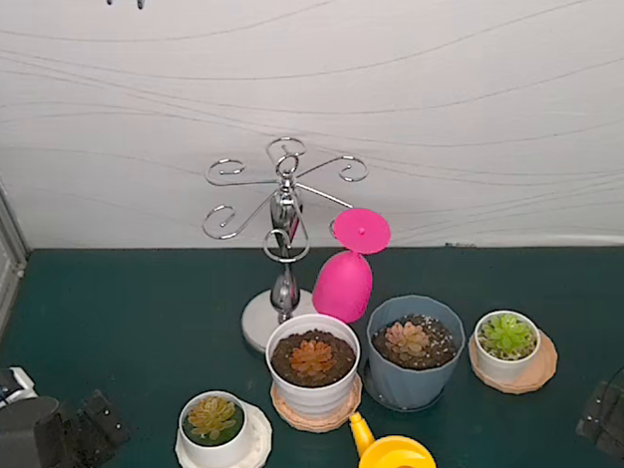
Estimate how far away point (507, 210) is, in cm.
122.7
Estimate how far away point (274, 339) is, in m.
0.977
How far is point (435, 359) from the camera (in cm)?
98.4
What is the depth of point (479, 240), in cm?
125.8
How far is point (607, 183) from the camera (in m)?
1.171
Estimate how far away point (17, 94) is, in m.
1.023
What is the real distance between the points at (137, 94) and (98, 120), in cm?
7.7
